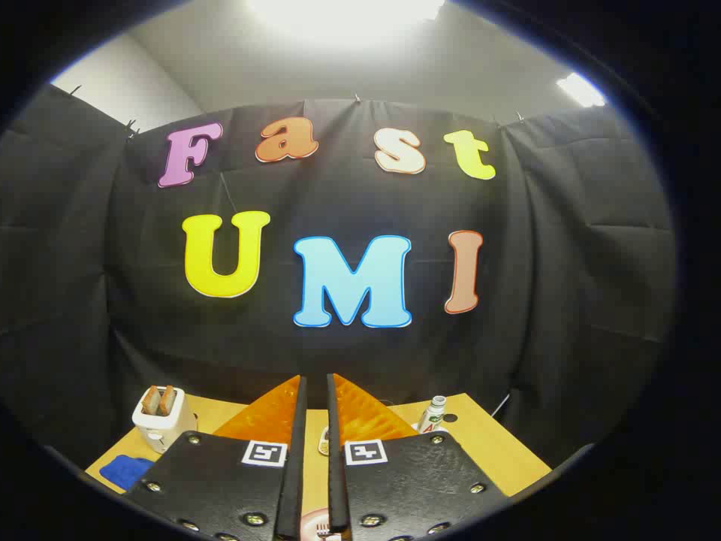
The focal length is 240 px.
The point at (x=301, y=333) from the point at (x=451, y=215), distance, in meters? 0.61 m.
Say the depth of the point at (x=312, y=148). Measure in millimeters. 627 mm.
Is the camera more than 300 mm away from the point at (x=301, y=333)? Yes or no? Yes.
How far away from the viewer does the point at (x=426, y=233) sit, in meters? 0.70 m.
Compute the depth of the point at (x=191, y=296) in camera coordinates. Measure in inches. 22 in.
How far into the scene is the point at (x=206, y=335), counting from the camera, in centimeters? 58 cm.
